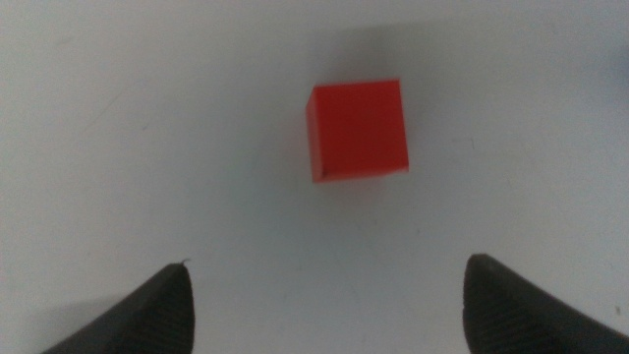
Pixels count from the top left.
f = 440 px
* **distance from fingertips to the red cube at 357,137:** 5 in
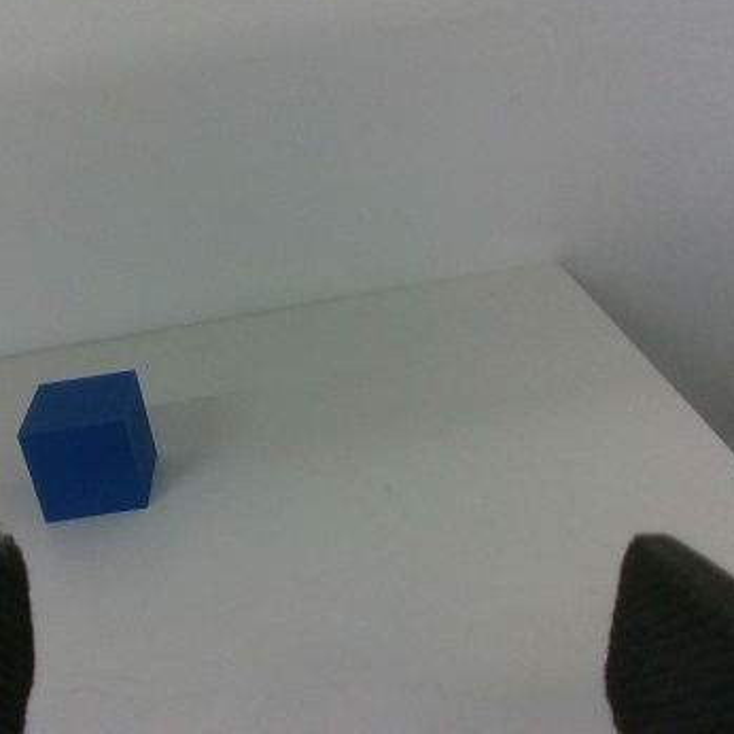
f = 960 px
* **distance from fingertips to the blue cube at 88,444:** 13 in
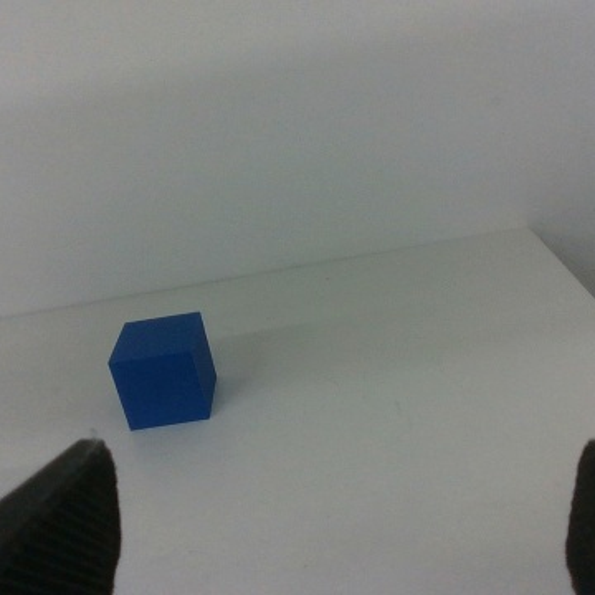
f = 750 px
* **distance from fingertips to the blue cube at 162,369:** 13 in
